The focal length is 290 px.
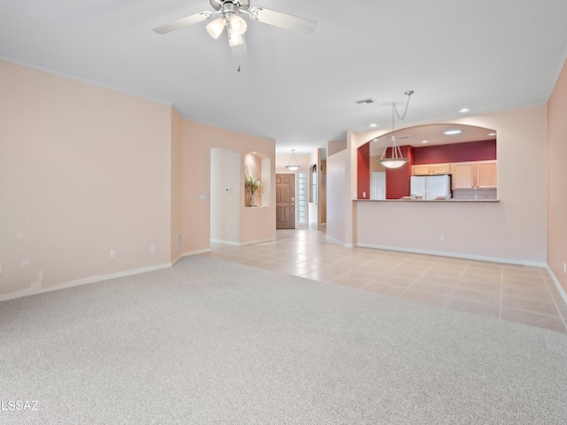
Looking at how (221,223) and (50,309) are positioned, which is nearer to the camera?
(50,309)

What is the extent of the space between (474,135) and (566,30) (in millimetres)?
5509

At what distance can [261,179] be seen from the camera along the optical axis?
8.17 m

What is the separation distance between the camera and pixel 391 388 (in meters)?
1.72

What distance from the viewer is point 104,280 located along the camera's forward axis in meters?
3.87

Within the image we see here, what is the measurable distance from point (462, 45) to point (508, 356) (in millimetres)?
2861

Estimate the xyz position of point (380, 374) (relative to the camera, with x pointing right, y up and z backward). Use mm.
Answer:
(604, -1025, -1855)

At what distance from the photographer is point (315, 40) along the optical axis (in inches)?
113

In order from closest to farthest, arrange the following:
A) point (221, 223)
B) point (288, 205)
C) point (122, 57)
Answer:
point (122, 57) < point (221, 223) < point (288, 205)

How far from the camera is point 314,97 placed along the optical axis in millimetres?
4498

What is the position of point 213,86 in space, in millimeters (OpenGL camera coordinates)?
(-980, 1759, -3981)

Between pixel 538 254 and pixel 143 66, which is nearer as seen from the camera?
pixel 143 66

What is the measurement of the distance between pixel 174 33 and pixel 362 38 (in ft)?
5.92

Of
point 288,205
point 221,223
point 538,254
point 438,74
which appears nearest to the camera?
point 438,74

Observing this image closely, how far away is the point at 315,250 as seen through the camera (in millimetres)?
6404

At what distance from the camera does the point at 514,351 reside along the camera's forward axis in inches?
86.1

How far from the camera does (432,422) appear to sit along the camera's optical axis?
1.46 metres

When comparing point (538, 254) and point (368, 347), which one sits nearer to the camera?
point (368, 347)

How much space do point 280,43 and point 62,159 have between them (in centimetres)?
298

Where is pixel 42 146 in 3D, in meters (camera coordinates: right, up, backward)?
(-2.89, 0.79, -3.33)

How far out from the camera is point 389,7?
2413mm

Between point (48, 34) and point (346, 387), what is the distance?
389cm

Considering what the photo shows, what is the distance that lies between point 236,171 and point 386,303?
486cm
